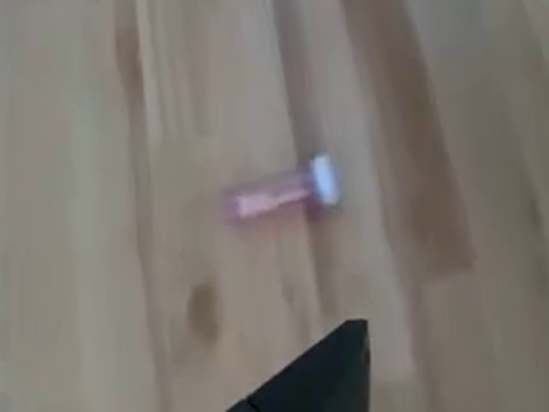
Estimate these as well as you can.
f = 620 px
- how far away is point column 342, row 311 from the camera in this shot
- Around 33.7 cm.
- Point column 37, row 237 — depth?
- Somewhere near 40.1 cm.
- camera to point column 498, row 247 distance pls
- Its depth is about 32.6 cm.
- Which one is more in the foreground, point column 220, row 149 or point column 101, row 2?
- Point column 220, row 149 sits closer.
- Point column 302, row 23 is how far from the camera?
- Estimated at 40.6 cm.
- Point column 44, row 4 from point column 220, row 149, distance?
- It's about 16.9 cm.
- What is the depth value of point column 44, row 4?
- 46.0 cm from the camera.
